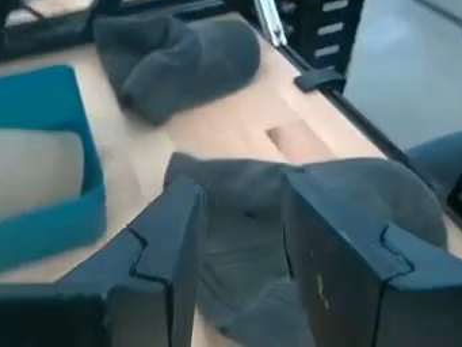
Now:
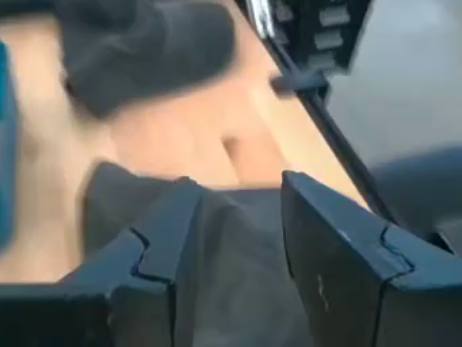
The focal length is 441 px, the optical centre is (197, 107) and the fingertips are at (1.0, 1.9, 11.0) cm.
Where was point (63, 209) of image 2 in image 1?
[141, 198]
